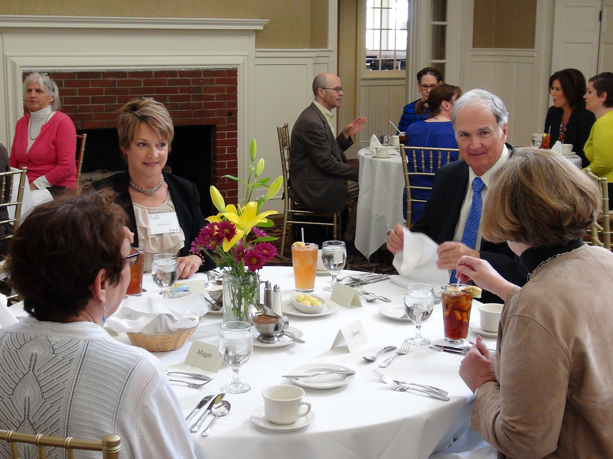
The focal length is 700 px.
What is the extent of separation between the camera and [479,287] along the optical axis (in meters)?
1.94

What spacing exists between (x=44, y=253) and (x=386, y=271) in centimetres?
375

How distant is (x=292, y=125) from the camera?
6.55m

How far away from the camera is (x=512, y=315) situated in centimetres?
134

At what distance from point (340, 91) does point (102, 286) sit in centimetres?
435

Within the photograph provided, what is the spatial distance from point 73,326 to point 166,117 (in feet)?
5.06

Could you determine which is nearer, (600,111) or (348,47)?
(600,111)

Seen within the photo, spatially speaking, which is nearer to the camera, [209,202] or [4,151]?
[4,151]

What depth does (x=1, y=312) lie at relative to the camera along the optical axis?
61.5 inches

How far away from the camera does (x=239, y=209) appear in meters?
1.71

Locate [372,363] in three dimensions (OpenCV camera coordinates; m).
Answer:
(0.15, 0.31, 1.61)

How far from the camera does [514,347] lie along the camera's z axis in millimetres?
1307

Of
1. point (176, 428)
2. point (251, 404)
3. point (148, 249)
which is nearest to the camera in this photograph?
point (176, 428)

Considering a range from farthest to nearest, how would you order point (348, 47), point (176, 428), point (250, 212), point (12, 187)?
point (348, 47) → point (12, 187) → point (250, 212) → point (176, 428)

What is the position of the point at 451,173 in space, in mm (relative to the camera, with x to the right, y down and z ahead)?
(544, -209, 2635)

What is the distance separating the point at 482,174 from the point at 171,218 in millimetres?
1132

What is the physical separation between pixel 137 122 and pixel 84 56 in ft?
10.4

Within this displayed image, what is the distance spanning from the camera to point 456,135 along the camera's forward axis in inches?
101

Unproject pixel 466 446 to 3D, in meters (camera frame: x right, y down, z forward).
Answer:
(0.37, 0.50, 1.62)

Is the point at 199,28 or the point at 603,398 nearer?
the point at 603,398

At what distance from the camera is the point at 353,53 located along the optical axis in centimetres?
926

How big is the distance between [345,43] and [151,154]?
708 cm

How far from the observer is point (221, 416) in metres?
1.36
